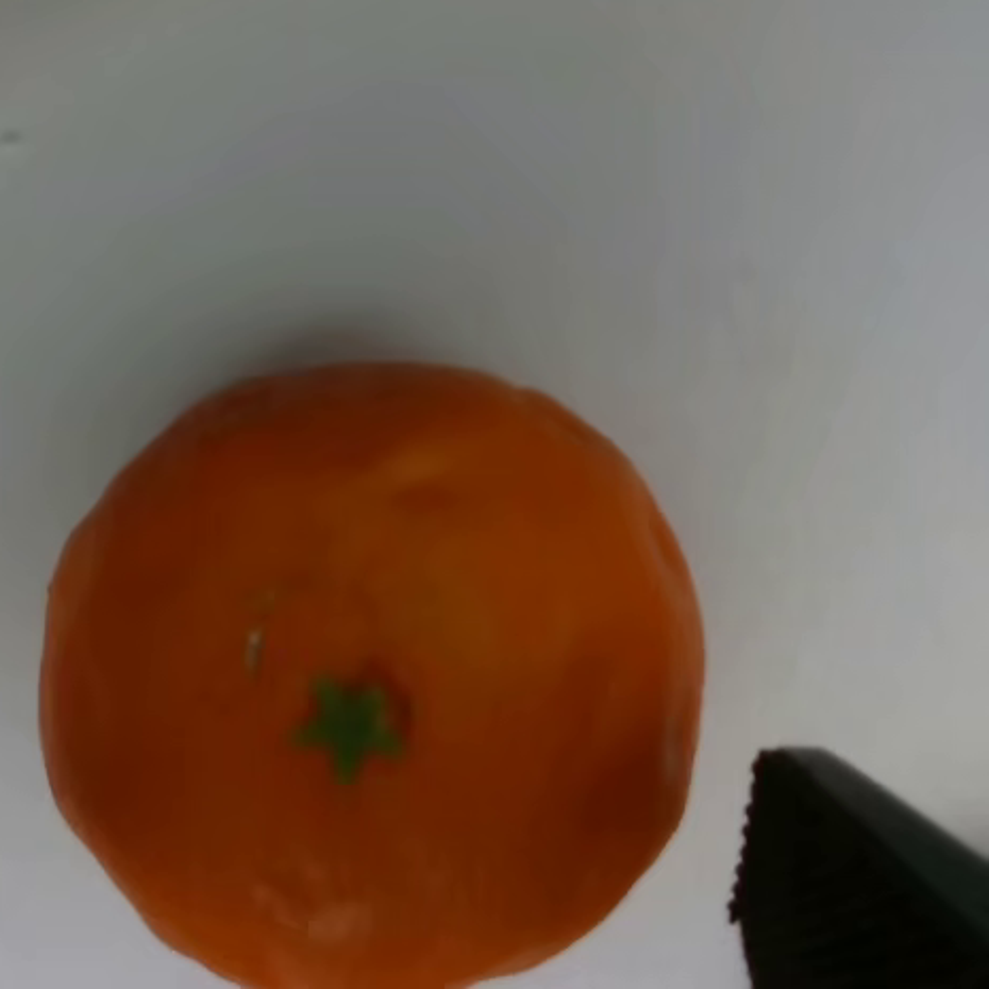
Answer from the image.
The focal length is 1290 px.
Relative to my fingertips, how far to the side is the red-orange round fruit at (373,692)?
I'd say 0.002 metres right.

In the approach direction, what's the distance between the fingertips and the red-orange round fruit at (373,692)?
Around 0.014 metres to go.

